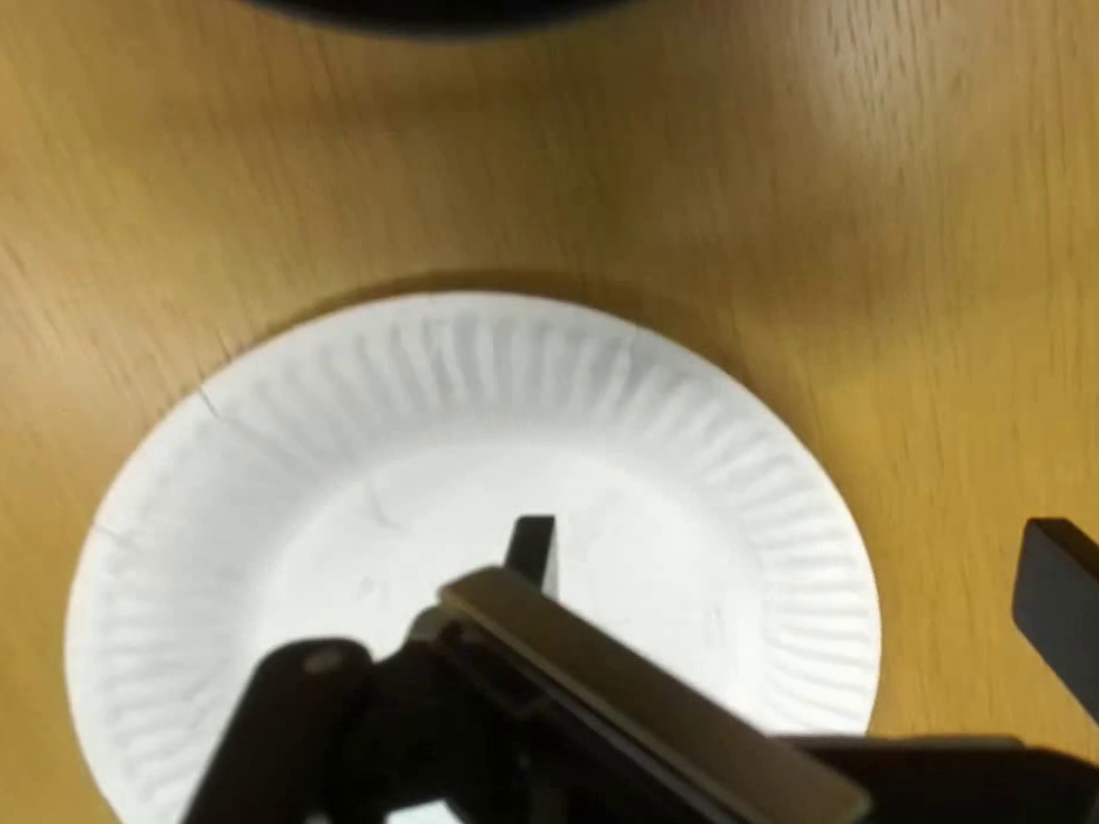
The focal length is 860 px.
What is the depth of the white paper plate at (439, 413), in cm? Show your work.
Real size ≈ 21.2 cm
Opposite edges: (71, 603), (831, 483)
Size in the image = sqrt((831 - 71)^2 + (603 - 483)^2) = 769 px
Distance = focal length * real size / size in the image = 860 * 21.2 / 769 = 23.7 cm
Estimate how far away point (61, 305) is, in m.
0.22
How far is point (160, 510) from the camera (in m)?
0.23
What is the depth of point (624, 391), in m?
0.24
